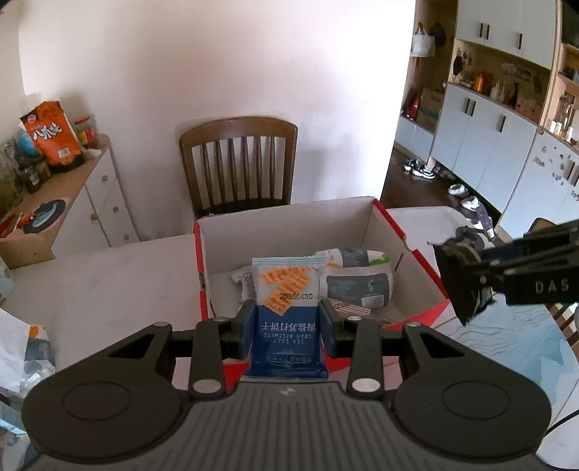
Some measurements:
the wooden chair at (239, 163) camera depth = 42.4 in
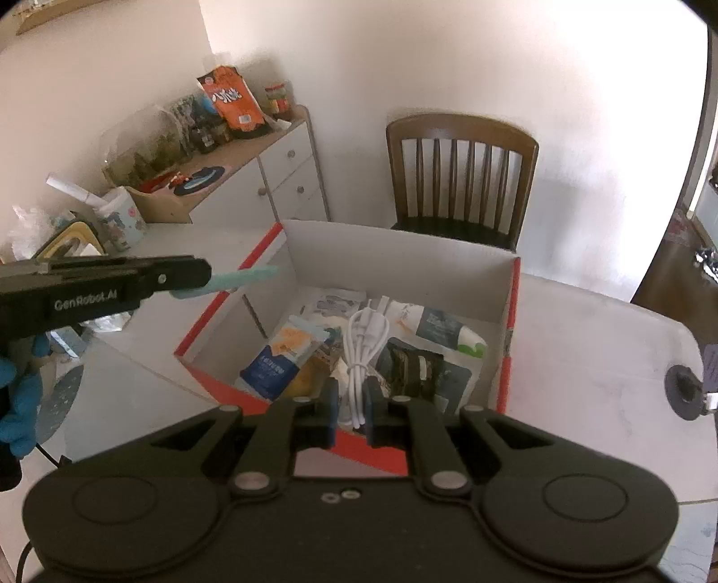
the red cardboard box at (507, 350) camera depth = 9.7 in
